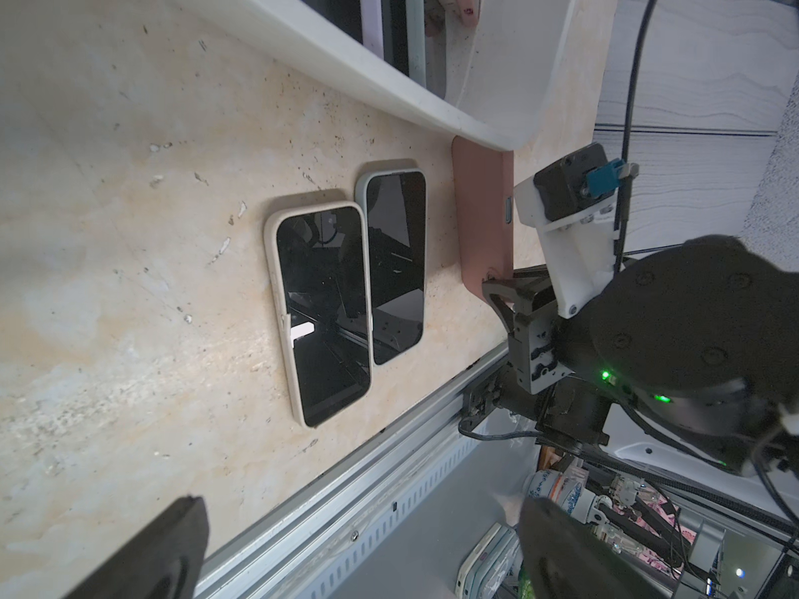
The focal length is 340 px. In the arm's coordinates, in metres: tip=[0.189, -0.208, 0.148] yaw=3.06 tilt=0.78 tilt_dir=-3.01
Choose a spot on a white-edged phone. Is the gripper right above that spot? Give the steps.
White-edged phone: at (316, 237)
Where the gripper would land: (184, 356)
Error right in the picture ≈ 0.085 m
Error up in the picture ≈ 0.055 m
Picture right, in the arm's axes = (cos(yaw), sin(yaw)) = (cos(3.06), sin(3.06)) = (-0.997, 0.082)
Picture up, in the arm's axes = (-sin(yaw), cos(yaw)) = (-0.082, -0.997)
Move = error right × picture right + error up × picture up = 0.085 × (-0.997, 0.082) + 0.055 × (-0.082, -0.997) = (-0.089, -0.048) m
Target = tip + move = (0.189, -0.208) + (-0.089, -0.048) = (0.100, -0.256) m
Distance to move = √((-0.089)² + (-0.048)²) = 0.101 m
Lined up (within 0.02 m)? 0.101 ≥ 0.02, so no
